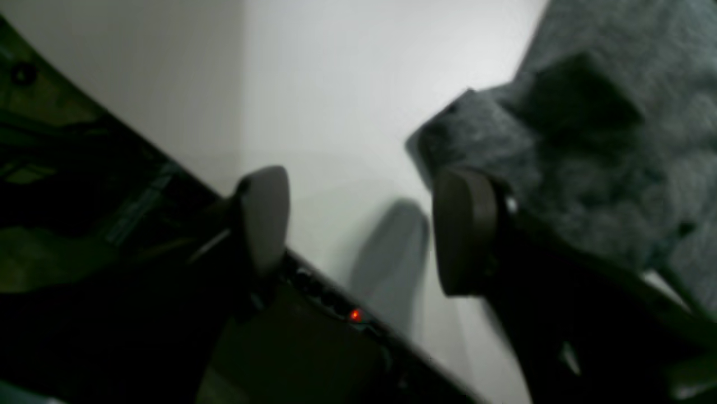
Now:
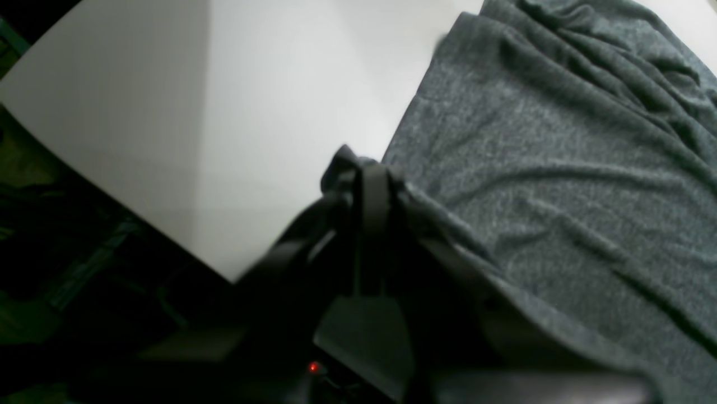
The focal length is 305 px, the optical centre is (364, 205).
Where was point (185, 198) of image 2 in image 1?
[207, 145]
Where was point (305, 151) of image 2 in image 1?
[378, 74]
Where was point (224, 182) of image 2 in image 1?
[261, 122]
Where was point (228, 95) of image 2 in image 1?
out of view
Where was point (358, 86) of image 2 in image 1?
out of view
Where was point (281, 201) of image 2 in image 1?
[344, 151]
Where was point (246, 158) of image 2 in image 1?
[292, 85]
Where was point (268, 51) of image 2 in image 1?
out of view
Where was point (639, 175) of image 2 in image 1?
out of view
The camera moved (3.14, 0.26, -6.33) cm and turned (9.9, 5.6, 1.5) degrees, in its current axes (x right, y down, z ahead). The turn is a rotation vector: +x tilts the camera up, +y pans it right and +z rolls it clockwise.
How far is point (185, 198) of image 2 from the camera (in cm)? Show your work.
In image 1: (207, 145)
Lens distortion: small
With the camera's turn undone = (207, 145) rotated by (-9.9, -5.6, -1.5) degrees = (170, 201)
Disparity in x = 170 − 185 = -15 px
Pixels from centre = 170 − 364 = -194 px
Depth = (focal length × move right − pixels from centre × move ahead) / disparity = (305 × 3.14 − (-194) × (-6.33)) / (-15) = (957.7 − 1228.02) / (-15) = -270.32 / (-15) = 18.0 cm
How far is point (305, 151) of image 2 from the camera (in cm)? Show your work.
In image 1: (378, 74)
Lens distortion: small
With the camera's turn undone = (378, 74) rotated by (-9.9, -5.6, -1.5) degrees = (346, 133)
Disparity in x = 346 − 305 = 41 px
Pixels from centre = 346 − 364 = -18 px
Depth = (focal length × move right − pixels from centre × move ahead) / disparity = (305 × 3.14 − (-18) × (-6.33)) / 41 = (957.7 − 113.94) / 41 = 843.76 / 41 = 20.6 cm
